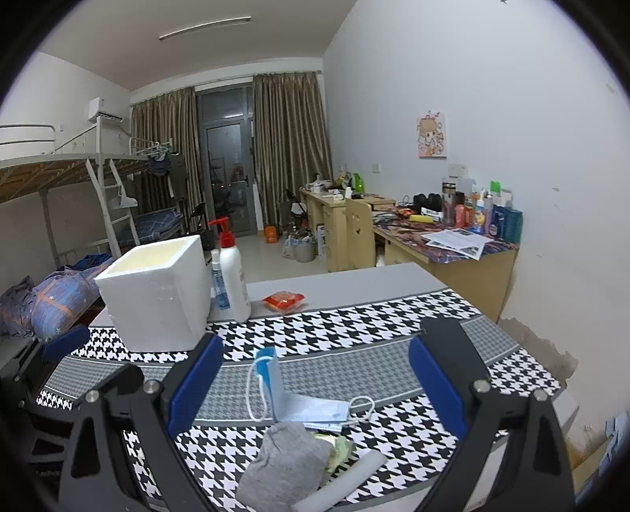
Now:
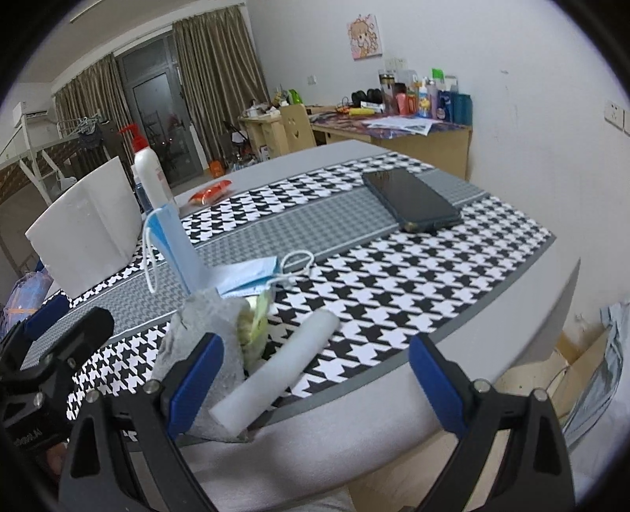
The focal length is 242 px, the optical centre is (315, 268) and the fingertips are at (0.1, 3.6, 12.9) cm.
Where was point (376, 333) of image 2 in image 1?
[408, 469]
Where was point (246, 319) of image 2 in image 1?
[331, 457]
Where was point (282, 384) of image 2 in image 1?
[342, 496]
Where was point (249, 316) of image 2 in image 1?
[333, 455]
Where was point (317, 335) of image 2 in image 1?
[370, 468]
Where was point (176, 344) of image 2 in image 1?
[272, 462]
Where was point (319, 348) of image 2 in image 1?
[370, 475]
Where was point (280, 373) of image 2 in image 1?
[342, 490]
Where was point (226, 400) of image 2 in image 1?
[304, 501]
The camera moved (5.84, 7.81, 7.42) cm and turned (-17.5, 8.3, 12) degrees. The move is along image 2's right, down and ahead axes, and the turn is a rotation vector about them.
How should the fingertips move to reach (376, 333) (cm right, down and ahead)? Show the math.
In image 1: (408, 469)
Lens distortion: too large to triangulate
Depth ≈ 16.4 cm
Right of the camera ≈ 4.3 cm
Down from the camera ≈ 4.6 cm
Offset = (right, down, depth) - fingertips = (4.3, 4.6, 16.4) - (0.1, 3.6, 12.9) = (4.2, 1.0, 3.5) cm
If I closed now, would that point be between the fingertips? no
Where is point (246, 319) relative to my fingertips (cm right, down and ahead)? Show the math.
In image 1: (331, 457)
Lens distortion: too large to triangulate
Depth ≈ 14.1 cm
Right of the camera ≈ -4.2 cm
Down from the camera ≈ 3.1 cm
Offset = (right, down, depth) - fingertips = (-4.2, 3.1, 14.1) - (0.1, 3.6, 12.9) = (-4.3, -0.5, 1.2) cm
If I closed now, would that point be between the fingertips? maybe
